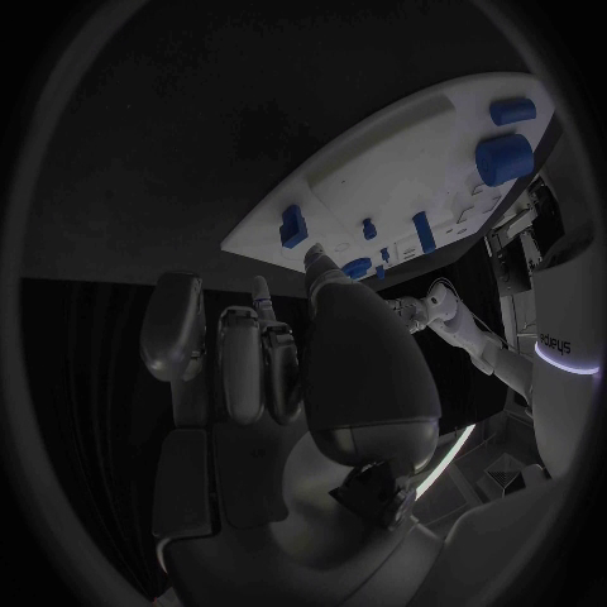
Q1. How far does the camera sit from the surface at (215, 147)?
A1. 83 mm.

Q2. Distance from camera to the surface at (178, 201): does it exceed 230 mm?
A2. No.

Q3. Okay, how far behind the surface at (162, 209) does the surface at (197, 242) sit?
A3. 53 mm.

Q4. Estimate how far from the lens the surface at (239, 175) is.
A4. 108 mm.

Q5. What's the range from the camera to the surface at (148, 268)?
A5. 163 mm.

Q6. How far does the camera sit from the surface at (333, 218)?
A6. 170 mm.

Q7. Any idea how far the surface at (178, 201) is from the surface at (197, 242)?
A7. 55 mm.

